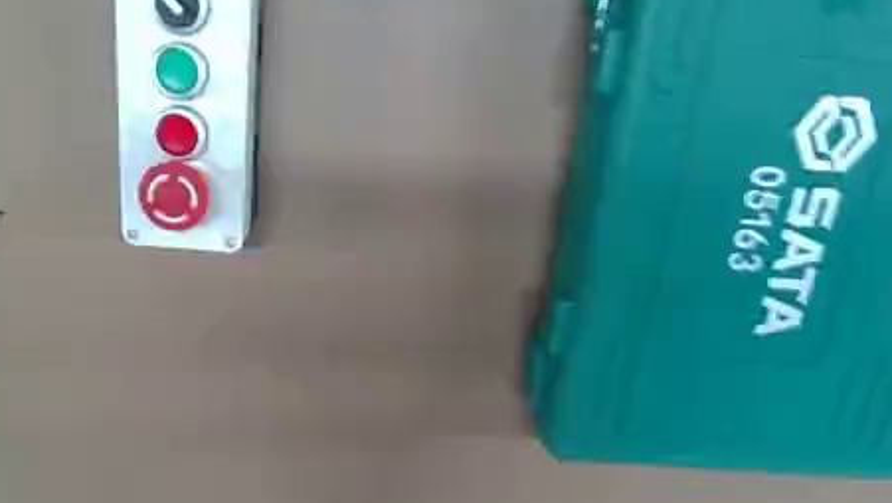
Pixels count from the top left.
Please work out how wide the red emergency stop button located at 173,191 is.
I'd say 3.8 cm.
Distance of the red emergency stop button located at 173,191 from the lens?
42.3 cm.
